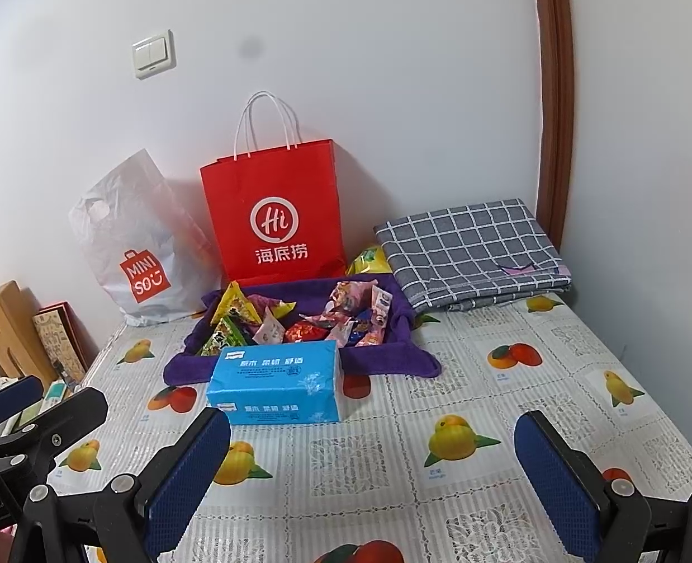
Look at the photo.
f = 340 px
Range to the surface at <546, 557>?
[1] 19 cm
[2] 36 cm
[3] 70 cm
1
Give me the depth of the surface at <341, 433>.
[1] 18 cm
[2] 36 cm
2
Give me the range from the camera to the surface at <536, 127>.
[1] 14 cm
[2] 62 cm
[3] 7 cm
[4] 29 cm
2
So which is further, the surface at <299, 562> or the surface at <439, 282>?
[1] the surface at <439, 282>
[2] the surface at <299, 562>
1
